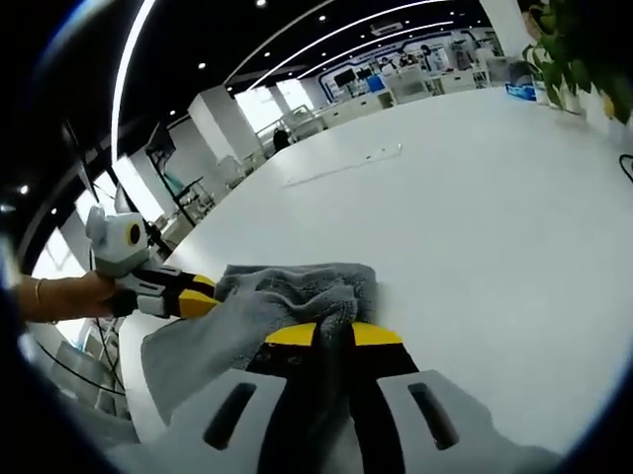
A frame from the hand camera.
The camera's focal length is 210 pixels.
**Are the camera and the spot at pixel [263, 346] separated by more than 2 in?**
Yep.

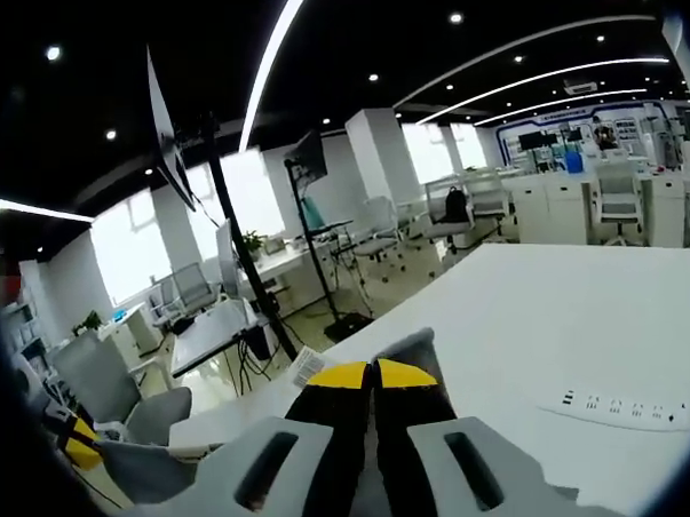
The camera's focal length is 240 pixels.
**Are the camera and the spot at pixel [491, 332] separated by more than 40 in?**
Nope.

